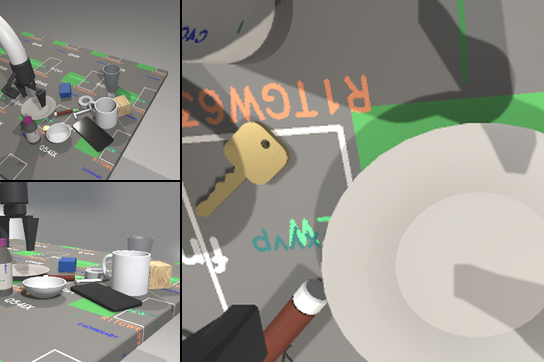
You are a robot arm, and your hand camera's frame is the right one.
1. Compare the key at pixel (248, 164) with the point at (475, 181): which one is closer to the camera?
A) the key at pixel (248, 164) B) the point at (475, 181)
B) the point at (475, 181)
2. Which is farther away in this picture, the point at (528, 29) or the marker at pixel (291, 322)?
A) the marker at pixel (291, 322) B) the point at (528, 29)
A) the marker at pixel (291, 322)
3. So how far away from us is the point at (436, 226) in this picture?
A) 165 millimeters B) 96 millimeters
A) 165 millimeters
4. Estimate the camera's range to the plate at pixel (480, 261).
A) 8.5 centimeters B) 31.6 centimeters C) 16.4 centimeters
C) 16.4 centimeters
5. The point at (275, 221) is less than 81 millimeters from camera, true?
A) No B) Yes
A) No
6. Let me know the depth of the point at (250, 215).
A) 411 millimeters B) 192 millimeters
B) 192 millimeters
